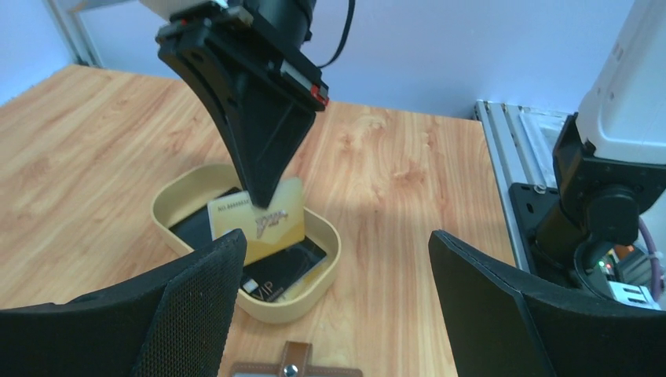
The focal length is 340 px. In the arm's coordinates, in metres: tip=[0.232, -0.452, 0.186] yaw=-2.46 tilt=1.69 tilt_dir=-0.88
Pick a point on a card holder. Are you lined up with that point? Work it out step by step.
Card holder: pixel (290, 361)
Going straight down, the gripper lands at: (331, 374)
Offset right in the image ≈ -0.032 m
Offset up in the image ≈ 0.003 m
Image right, in the arm's axes = (cos(yaw), sin(yaw)) = (cos(-2.46), sin(-2.46)) = (-0.777, -0.630)
Image up, in the arm's axes = (-sin(yaw), cos(yaw)) = (0.630, -0.777)
Move = offset right × image right + offset up × image up = -0.032 × (-0.777, -0.630) + 0.003 × (0.630, -0.777) = (0.027, 0.018) m
Goal = tip + move = (0.232, -0.452) + (0.027, 0.018) = (0.259, -0.434) m
Distance to move = √(0.027² + 0.018²) = 0.032 m
Lined up (within 0.02 m)? 0.032 ≥ 0.02, so no
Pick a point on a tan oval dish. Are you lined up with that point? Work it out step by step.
Tan oval dish: pixel (186, 195)
Going straight down, the gripper lands at: (331, 374)
Offset right in the image ≈ -0.163 m
Offset up in the image ≈ 0.164 m
Image right, in the arm's axes = (cos(yaw), sin(yaw)) = (cos(-2.46), sin(-2.46)) = (-0.777, -0.630)
Image up, in the arm's axes = (-sin(yaw), cos(yaw)) = (0.630, -0.777)
Move = offset right × image right + offset up × image up = -0.163 × (-0.777, -0.630) + 0.164 × (0.630, -0.777) = (0.230, -0.025) m
Goal = tip + move = (0.232, -0.452) + (0.230, -0.025) = (0.462, -0.477) m
Distance to move = √(0.230² + (-0.025)²) = 0.231 m
Lined up (within 0.02 m)? 0.231 ≥ 0.02, so no
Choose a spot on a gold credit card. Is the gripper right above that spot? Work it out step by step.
Gold credit card: pixel (271, 225)
Going straight down, the gripper lands at: (331, 374)
Offset right in the image ≈ -0.051 m
Offset up in the image ≈ 0.079 m
Image right, in the arm's axes = (cos(yaw), sin(yaw)) = (cos(-2.46), sin(-2.46)) = (-0.777, -0.630)
Image up, in the arm's axes = (-sin(yaw), cos(yaw)) = (0.630, -0.777)
Move = offset right × image right + offset up × image up = -0.051 × (-0.777, -0.630) + 0.079 × (0.630, -0.777) = (0.089, -0.029) m
Goal = tip + move = (0.232, -0.452) + (0.089, -0.029) = (0.321, -0.481) m
Distance to move = √(0.089² + (-0.029)²) = 0.094 m
Lined up (within 0.02 m)? 0.094 ≥ 0.02, so no
